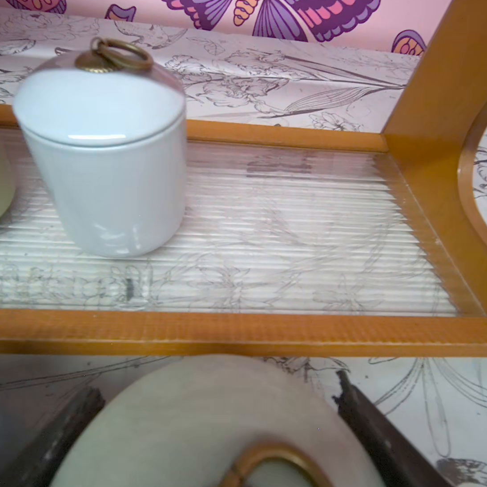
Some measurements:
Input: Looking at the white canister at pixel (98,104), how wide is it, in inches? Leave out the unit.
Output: 2.7
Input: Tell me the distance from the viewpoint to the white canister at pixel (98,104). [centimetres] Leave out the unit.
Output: 12.1
